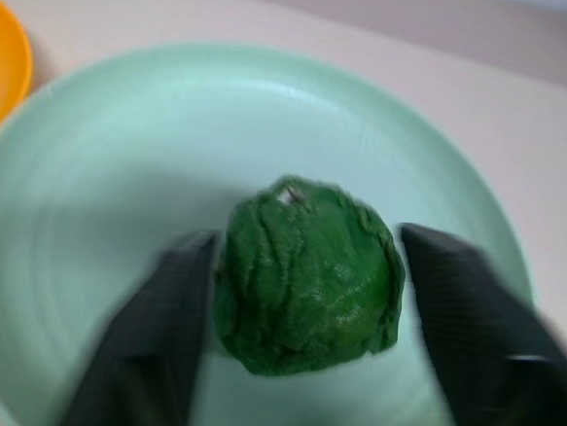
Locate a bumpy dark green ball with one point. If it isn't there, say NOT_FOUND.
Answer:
(x=305, y=274)
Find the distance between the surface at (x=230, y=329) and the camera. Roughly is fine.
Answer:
around 4 inches
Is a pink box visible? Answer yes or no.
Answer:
no
